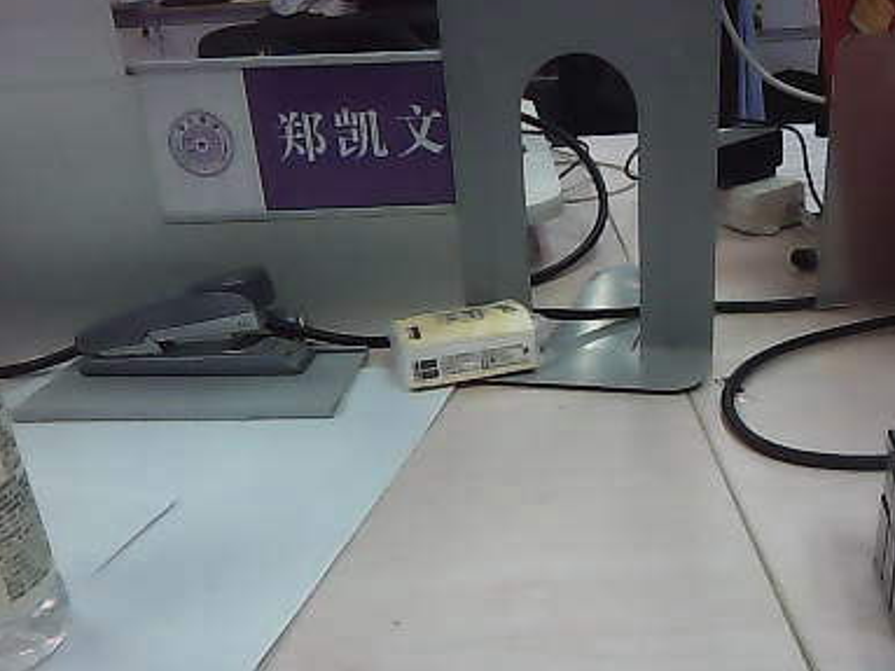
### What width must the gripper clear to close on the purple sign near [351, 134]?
78mm

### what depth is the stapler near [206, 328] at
620mm

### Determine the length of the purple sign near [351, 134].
111mm

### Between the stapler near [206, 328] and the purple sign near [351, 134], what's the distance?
140mm

